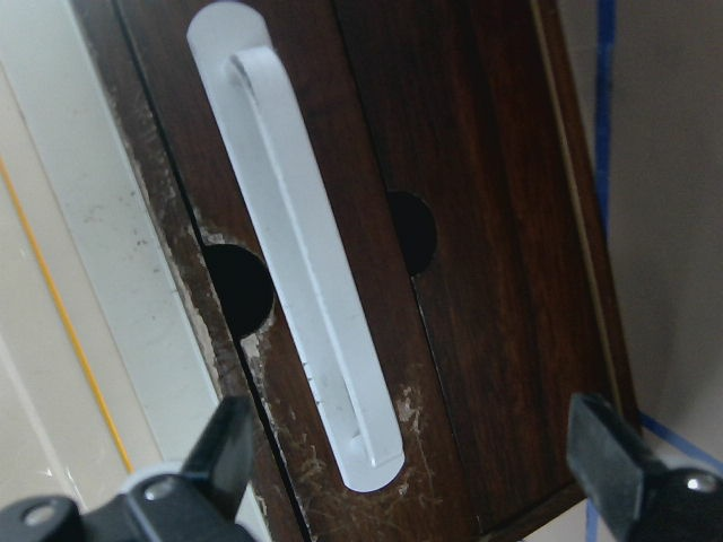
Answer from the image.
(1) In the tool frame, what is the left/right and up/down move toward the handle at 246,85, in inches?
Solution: You'd move 2.1 in to the left and 3.7 in up.
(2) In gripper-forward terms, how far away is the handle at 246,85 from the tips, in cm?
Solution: Looks like 3.4 cm.
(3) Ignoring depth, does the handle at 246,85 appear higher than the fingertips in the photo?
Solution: Yes.
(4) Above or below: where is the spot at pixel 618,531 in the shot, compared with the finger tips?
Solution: The spot at pixel 618,531 appears below the finger tips in the shot.
